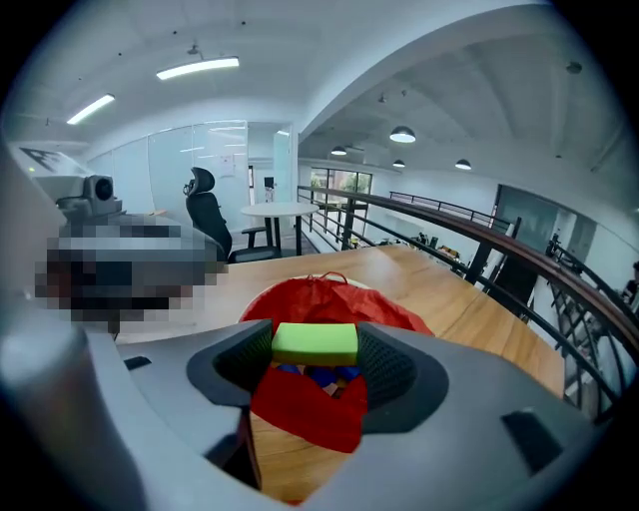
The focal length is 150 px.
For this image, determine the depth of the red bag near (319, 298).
Approximately 0.6 ft
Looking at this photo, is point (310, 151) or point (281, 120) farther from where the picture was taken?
Point (310, 151)
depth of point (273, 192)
Approximately 17.0 ft
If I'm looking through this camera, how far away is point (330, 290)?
Approximately 0.6 ft
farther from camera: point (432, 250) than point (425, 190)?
No
